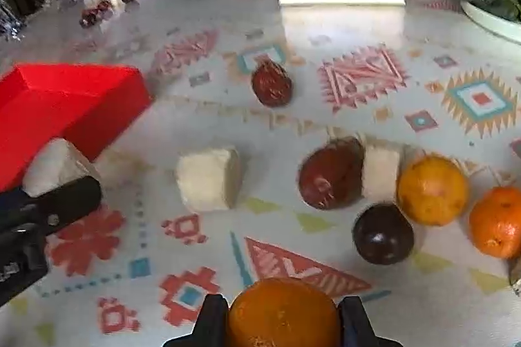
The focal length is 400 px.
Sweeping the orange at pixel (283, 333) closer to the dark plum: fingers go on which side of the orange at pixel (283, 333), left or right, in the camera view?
left
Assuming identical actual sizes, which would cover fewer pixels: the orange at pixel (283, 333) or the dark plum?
the dark plum
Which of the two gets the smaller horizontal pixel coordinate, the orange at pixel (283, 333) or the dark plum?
the orange
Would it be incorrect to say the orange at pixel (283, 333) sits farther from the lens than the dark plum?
yes
